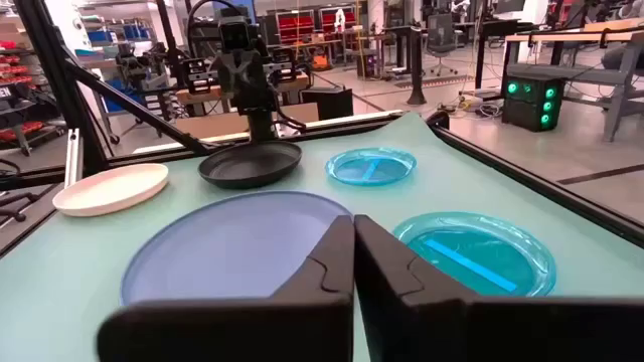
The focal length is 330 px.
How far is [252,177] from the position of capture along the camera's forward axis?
54.2 centimetres

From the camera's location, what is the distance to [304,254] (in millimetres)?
367

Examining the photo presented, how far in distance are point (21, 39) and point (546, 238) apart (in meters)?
5.433

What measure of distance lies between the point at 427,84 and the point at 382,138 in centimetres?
463.4

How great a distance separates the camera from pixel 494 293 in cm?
29.1

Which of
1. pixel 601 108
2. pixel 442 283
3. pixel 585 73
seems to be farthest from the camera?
pixel 601 108

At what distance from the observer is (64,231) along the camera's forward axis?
480 millimetres

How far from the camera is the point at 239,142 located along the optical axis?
0.786 metres

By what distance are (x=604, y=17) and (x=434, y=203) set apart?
4100mm

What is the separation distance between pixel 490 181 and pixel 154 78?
2.201 meters

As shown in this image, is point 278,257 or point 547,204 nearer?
point 278,257

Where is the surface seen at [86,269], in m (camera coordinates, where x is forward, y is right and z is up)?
(0.390, -0.283, -0.109)

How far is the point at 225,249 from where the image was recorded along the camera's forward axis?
39.1 centimetres

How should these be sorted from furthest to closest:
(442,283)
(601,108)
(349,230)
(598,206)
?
(601,108)
(598,206)
(349,230)
(442,283)

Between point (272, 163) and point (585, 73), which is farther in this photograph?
point (585, 73)

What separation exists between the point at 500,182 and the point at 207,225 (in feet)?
1.392

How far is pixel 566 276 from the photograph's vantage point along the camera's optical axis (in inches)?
11.84

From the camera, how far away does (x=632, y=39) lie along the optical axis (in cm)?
252.4

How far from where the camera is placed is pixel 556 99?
3.039 metres

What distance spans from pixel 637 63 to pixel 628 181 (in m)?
1.264

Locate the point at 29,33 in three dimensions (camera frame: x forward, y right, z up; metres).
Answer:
(0.585, -0.525, 0.264)

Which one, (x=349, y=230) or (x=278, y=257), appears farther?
(x=278, y=257)

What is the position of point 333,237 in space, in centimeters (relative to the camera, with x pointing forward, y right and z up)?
(8.5, 0.3, -1.5)
